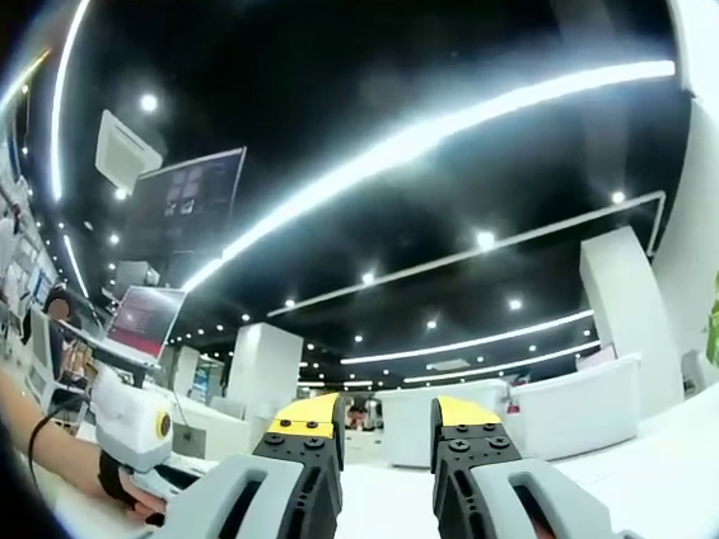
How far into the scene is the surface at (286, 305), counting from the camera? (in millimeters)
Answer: approximately 4512 mm
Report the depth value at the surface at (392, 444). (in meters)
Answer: approximately 0.767 m
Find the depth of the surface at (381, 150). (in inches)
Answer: approximately 72.1 in
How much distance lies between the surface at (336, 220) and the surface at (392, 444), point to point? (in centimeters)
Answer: approximately 253.1 cm
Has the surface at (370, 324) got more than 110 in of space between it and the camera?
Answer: yes
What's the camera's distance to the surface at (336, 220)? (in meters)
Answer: approximately 2.998 m
